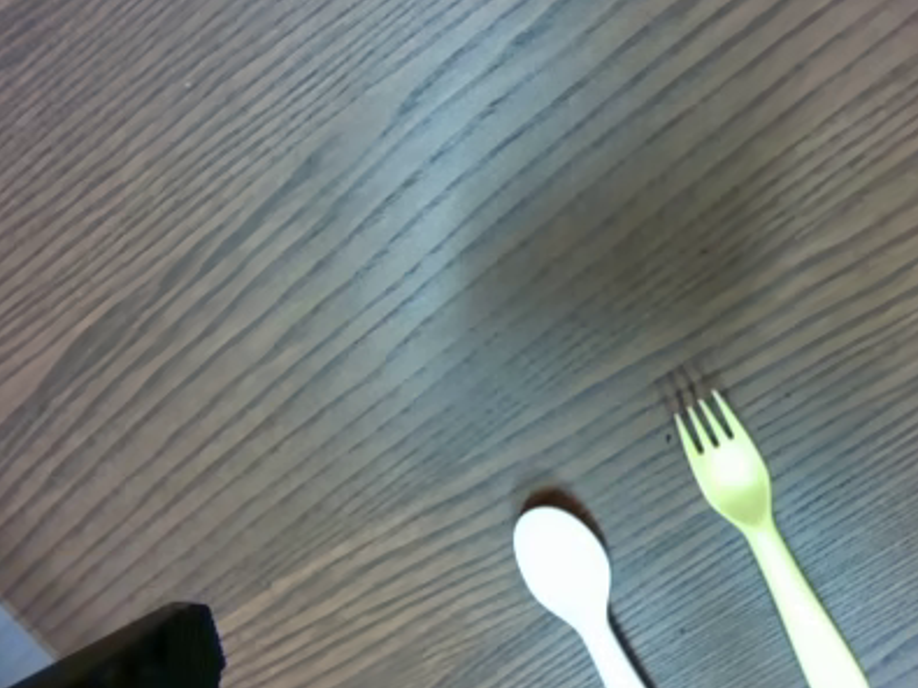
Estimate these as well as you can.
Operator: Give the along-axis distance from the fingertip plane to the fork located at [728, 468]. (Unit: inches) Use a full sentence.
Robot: The forward distance from the fingertips along the tool axis to the fork located at [728, 468] is 6.7 inches.
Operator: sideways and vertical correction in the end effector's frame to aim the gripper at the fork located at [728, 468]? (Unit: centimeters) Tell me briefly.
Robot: Go 6.0 centimeters right and 7.8 centimeters down.
